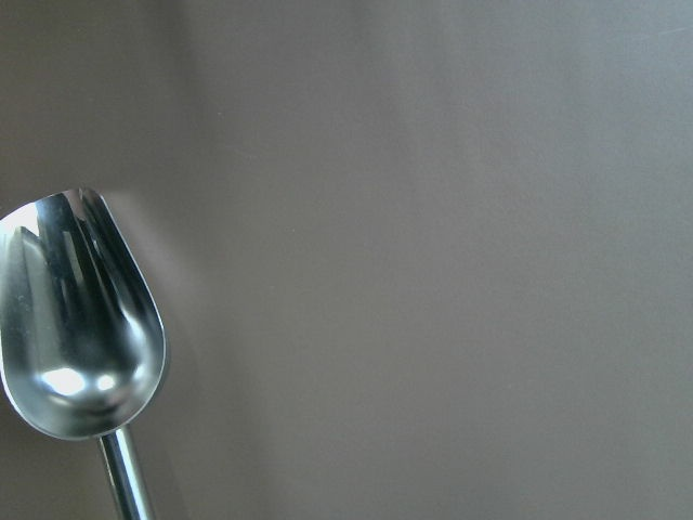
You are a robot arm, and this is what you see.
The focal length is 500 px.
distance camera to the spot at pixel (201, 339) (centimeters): 33.1
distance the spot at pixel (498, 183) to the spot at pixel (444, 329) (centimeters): 10.3
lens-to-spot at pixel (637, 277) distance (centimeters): 33.8
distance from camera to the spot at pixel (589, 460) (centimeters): 35.2
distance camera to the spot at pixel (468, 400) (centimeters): 34.3
